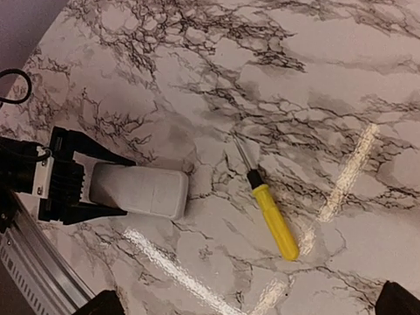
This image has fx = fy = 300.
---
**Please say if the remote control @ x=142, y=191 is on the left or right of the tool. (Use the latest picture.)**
Left.

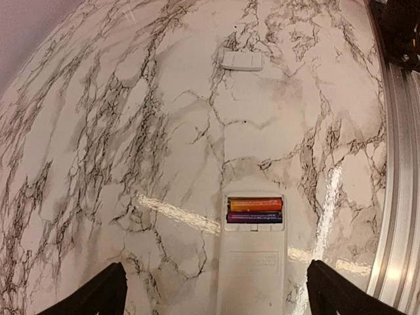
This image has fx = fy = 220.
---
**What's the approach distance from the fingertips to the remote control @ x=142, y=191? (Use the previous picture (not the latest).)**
21.1cm.

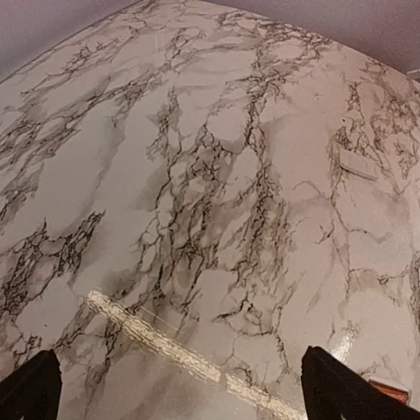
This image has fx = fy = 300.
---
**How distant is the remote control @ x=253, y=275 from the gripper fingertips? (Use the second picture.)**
7.8cm.

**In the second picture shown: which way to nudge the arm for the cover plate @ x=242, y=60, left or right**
Right.

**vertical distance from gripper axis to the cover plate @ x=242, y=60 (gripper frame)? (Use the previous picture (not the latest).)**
Up 9.8cm.

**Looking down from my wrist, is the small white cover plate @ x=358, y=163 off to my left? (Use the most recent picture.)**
No.

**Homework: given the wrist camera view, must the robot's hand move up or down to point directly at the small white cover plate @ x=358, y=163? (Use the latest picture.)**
Up.

